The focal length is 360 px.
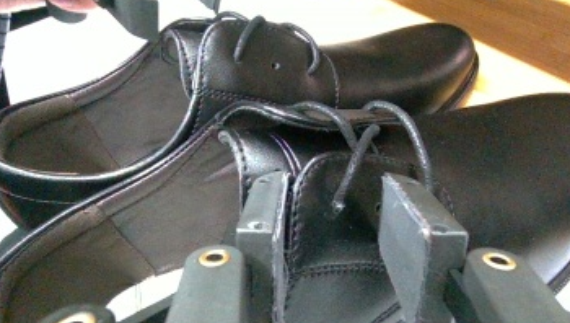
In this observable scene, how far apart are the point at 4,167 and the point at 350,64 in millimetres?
157

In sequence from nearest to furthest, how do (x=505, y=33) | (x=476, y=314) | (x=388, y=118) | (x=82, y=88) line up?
(x=476, y=314)
(x=388, y=118)
(x=82, y=88)
(x=505, y=33)

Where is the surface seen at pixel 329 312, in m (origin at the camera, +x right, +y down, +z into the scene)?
(0.013, 0.042, 0.097)

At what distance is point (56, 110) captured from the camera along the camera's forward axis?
17.9 cm

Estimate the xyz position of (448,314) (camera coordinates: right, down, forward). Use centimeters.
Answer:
(3.4, 3.1, 7.0)

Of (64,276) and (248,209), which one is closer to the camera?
(248,209)

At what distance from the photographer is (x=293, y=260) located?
88 millimetres

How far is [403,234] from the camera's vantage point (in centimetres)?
8.0

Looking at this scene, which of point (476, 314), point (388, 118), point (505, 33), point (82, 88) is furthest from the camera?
point (505, 33)

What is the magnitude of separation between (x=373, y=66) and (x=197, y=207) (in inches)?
4.66

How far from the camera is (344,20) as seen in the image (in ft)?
1.133

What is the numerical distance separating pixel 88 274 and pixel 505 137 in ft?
0.592

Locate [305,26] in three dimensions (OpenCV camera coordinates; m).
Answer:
(0.020, -0.131, 0.350)

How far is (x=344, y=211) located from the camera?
0.096 meters

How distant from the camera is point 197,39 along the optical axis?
153 mm

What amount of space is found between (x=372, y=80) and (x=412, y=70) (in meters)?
0.032

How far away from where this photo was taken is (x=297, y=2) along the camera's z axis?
38.5cm

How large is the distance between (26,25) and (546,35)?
590mm

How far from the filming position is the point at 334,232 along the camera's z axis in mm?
93

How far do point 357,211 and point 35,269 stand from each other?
0.097m

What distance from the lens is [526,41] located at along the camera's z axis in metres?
0.276

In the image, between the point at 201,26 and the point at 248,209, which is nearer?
the point at 248,209

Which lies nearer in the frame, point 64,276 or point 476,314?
point 476,314
